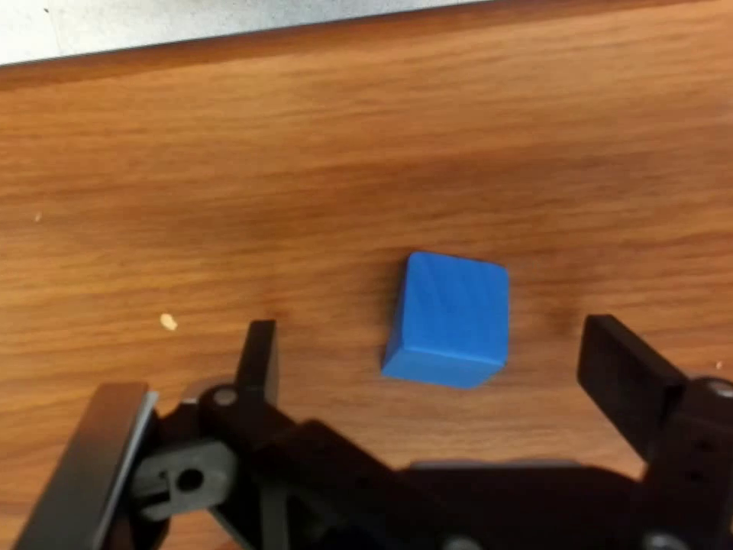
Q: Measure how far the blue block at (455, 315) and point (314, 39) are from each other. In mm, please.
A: 85 millimeters
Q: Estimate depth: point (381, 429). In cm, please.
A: 18.1 centimeters
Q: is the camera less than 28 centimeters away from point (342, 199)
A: Yes
